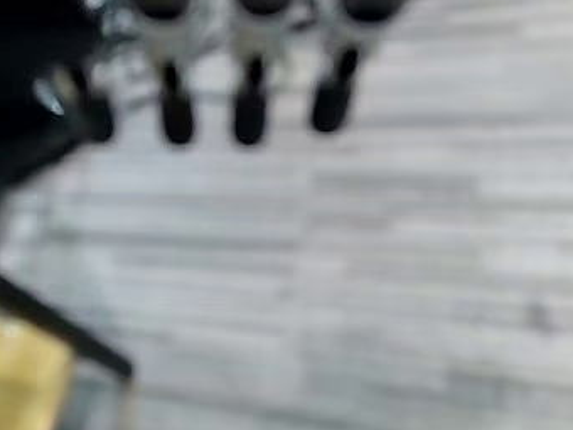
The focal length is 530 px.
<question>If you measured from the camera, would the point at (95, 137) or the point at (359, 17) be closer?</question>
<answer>The point at (359, 17).</answer>
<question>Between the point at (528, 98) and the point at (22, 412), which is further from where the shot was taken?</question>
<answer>The point at (528, 98).</answer>
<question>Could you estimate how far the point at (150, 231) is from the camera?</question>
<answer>78.1 centimetres.</answer>
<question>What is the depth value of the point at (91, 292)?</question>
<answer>74.6 centimetres.</answer>
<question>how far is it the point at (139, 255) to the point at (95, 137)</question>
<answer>60.5 centimetres.</answer>
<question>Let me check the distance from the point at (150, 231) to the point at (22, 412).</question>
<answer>31.3 centimetres.</answer>
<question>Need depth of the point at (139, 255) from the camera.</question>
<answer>76.3 centimetres.</answer>
